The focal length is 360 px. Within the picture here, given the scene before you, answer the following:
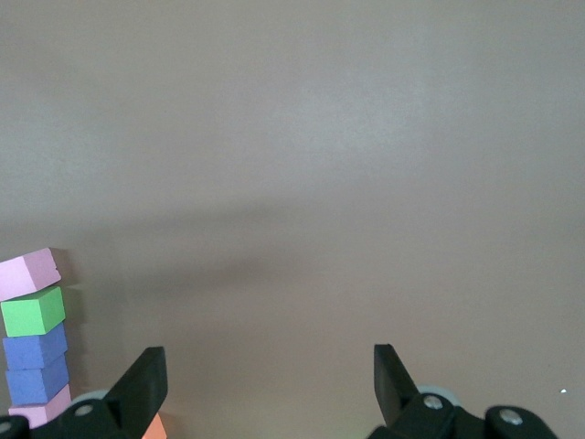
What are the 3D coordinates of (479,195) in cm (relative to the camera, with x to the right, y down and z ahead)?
(30.9, -4.3, 58.8)

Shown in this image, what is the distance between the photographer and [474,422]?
0.102 meters

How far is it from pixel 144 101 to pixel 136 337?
1.350ft

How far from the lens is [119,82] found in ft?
1.840

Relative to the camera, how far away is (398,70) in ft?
1.823

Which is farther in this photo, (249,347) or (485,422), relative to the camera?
(249,347)

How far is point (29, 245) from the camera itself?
1.983 ft

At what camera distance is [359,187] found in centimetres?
58.7

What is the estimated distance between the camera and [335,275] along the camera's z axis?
613mm

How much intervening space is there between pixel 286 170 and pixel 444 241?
0.967 ft

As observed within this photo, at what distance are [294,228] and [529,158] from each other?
1.326 ft

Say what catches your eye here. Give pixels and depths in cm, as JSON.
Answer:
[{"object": "pink block", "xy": [29, 273], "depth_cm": 55.0}]

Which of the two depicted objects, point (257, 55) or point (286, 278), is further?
point (286, 278)

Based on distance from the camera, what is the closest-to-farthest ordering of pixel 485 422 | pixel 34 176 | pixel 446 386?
pixel 485 422
pixel 34 176
pixel 446 386

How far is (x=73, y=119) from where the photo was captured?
1.872ft

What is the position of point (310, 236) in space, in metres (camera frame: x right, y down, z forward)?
(0.026, 0.026, 0.601)

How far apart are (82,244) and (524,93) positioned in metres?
0.773

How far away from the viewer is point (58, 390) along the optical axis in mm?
613
